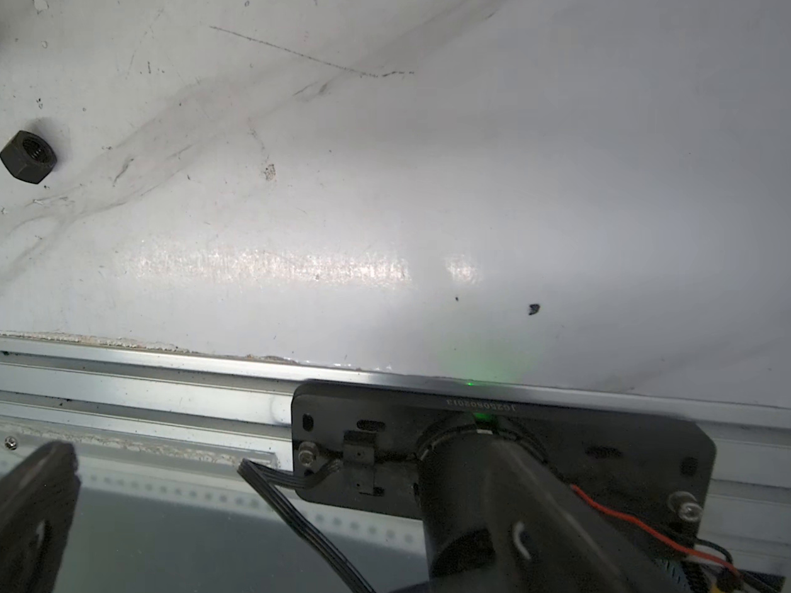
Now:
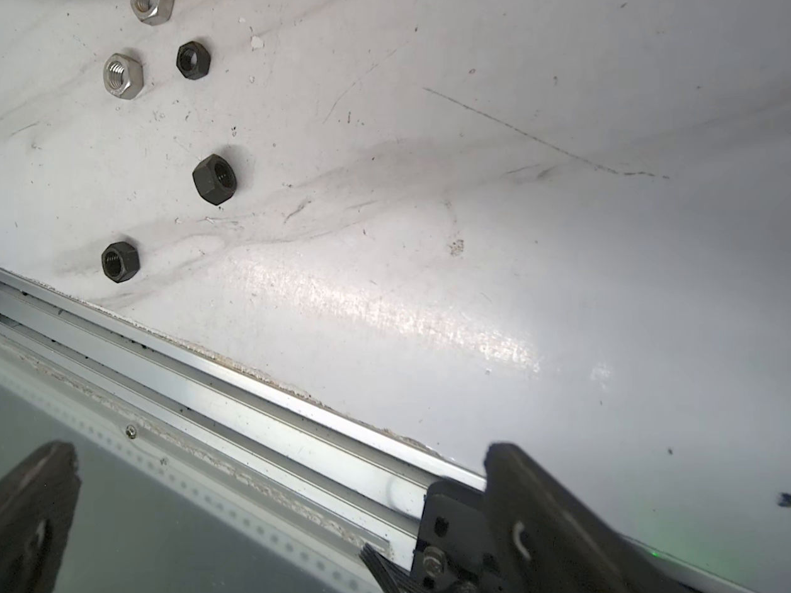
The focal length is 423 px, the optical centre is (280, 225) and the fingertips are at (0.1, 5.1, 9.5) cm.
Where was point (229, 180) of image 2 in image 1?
[45, 155]
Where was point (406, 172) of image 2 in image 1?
[212, 111]
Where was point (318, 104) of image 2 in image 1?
[117, 59]
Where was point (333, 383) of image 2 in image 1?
[194, 328]
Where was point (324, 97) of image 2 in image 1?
[120, 51]
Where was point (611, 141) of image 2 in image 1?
[367, 49]
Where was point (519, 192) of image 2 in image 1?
[308, 109]
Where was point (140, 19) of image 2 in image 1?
out of view
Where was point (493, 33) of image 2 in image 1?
out of view
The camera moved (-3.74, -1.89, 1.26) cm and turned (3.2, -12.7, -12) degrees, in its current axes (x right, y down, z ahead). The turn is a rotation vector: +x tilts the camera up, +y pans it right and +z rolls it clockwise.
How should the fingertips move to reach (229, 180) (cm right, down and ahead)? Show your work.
Match in image 1: (45, 155)
Lens distortion: small
With the camera's turn undone = (45, 155) rotated by (-3.2, 12.7, 12) degrees = (172, 150)
Parallax in x = 172 - 229 = -57 px
Pixels from centre = 172 - 280 = -108 px
Depth = (focal length * move right - pixels from centre * move ahead) / parallax = (423 * (-3.74) - (-108) * 1.26) / (-57) = (-1582.02 - (-136.08)) / (-57) = -1445.94 / (-57) = 25.4 cm
Right of the camera: about -3.1 cm
Down from the camera: about -2.5 cm
Offset = (right, down, depth) - fingertips = (-3.1, -2.5, 25.4) - (0.1, 5.1, 9.5) = (-3.2, -7.6, 15.9) cm
Between the fingers? no
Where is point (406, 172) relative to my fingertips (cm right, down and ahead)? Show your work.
Match in image 1: (212, 111)
Lens distortion: small
With the camera's turn undone = (212, 111) rotated by (-3.2, 12.7, 12) degrees = (328, 135)
Parallax in x = 328 - 406 = -78 px
Pixels from centre = 328 - 280 = 48 px
Depth = (focal length * move right - pixels from centre * move ahead) / parallax = (423 * (-3.74) - 48 * 1.26) / (-78) = (-1582.02 - 60.48) / (-78) = -1642.5 / (-78) = 21.1 cm
Right of the camera: about 6.3 cm
Down from the camera: about -2.4 cm
Offset = (right, down, depth) - fingertips = (6.3, -2.4, 21.1) - (0.1, 5.1, 9.5) = (6.2, -7.5, 11.6) cm
Between the fingers? no
